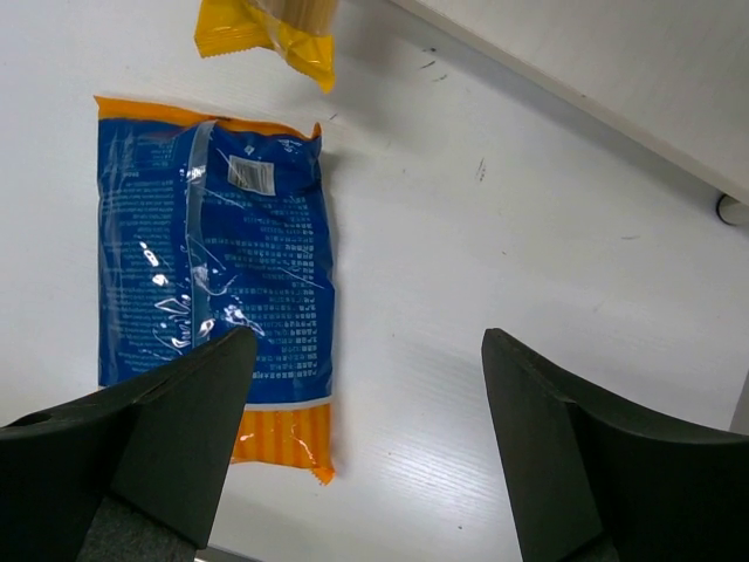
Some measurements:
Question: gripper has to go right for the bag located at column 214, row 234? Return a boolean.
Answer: false

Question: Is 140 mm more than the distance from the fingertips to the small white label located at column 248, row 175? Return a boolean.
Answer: false

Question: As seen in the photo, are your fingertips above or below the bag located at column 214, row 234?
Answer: below

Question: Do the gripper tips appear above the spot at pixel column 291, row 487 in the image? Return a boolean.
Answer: true

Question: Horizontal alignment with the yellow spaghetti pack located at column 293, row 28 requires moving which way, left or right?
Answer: left

